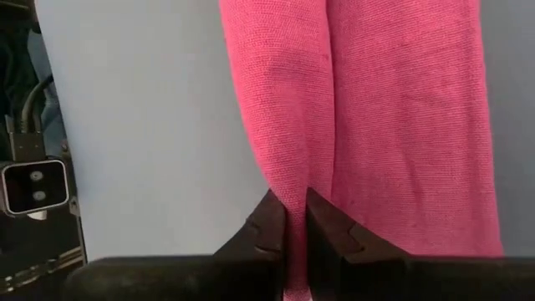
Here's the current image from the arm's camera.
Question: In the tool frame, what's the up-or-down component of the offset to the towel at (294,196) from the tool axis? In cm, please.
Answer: up 0.9

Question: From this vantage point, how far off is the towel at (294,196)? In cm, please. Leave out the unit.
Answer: 9.2

